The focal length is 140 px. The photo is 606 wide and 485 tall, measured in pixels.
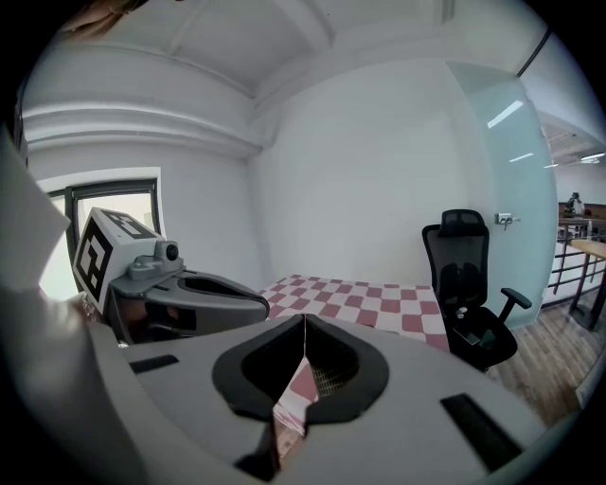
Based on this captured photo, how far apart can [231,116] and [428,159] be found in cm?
206.9

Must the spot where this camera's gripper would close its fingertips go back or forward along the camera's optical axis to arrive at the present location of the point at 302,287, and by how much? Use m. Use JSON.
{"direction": "forward", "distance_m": 0.625}

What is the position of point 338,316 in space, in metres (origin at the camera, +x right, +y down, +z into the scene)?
(0.116, 0.259, 0.460)

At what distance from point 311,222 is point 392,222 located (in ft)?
2.336

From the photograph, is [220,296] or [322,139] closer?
[220,296]

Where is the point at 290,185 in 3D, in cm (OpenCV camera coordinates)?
(-15.3, -58.8, 139.4)

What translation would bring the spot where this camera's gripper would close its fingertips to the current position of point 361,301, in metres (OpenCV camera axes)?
(0.229, 0.181, 0.417)

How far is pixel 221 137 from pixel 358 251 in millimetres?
1663

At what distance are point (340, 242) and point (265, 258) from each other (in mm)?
1004

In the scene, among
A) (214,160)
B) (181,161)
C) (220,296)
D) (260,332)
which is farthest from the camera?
(214,160)

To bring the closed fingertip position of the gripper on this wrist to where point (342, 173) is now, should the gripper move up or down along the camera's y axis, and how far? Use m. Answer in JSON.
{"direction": "up", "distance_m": 0.640}

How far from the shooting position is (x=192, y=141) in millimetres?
925

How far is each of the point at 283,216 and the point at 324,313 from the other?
3.933ft

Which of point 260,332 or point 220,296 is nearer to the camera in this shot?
point 260,332

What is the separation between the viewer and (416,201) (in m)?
0.896

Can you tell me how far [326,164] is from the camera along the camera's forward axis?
3.848 ft

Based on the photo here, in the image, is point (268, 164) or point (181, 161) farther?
point (268, 164)

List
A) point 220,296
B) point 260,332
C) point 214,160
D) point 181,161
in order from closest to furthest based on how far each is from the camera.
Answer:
point 260,332
point 220,296
point 181,161
point 214,160

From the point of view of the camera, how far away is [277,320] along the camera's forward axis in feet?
0.309

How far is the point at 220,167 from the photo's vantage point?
4.409ft

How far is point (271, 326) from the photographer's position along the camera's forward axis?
0.271 feet

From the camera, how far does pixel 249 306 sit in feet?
0.376

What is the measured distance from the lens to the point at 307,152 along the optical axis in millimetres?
1230

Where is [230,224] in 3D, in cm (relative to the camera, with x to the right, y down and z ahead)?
(-83.5, -21.0, 148.6)

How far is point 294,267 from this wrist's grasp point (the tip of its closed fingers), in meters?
1.496

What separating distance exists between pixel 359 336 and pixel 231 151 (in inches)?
72.43

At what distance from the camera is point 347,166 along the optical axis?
3.583ft
